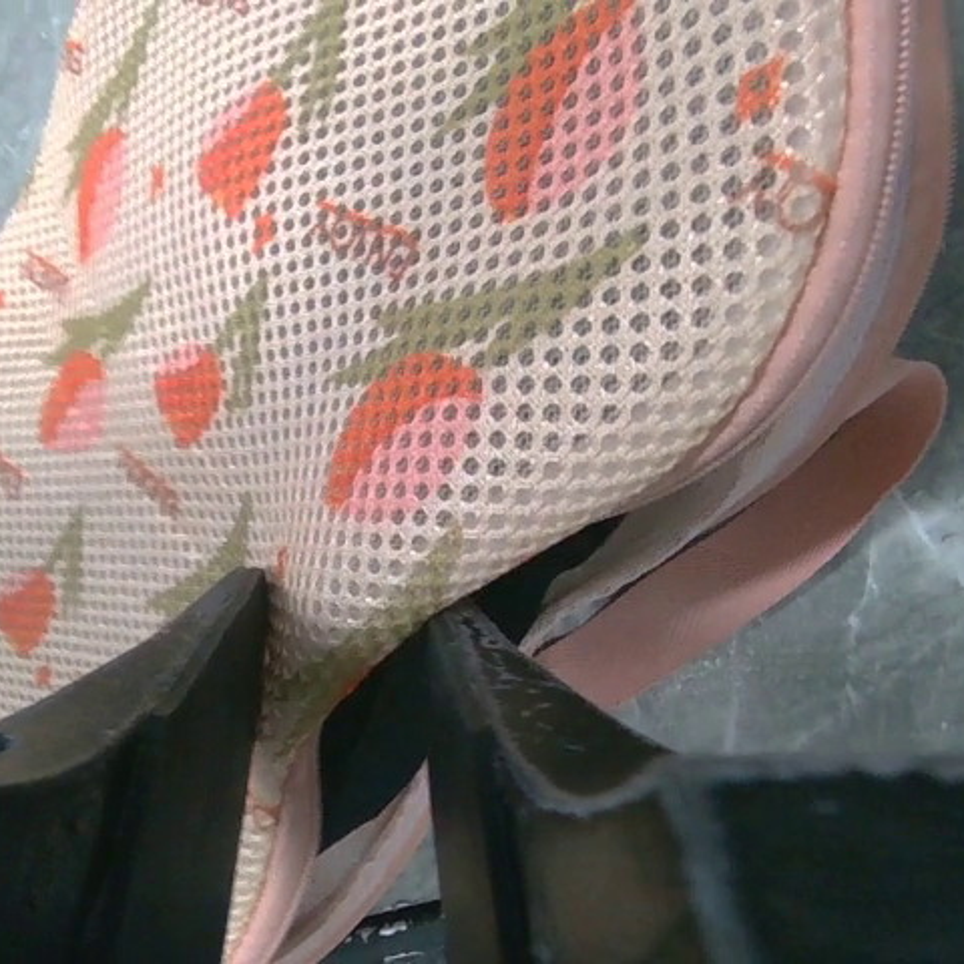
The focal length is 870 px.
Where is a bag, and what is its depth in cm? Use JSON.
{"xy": [446, 280], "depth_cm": 12.2}
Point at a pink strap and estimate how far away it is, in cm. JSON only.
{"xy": [754, 561], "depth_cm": 18.2}
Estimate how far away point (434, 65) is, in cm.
12.6
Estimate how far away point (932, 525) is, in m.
0.180
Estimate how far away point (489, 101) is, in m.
0.120
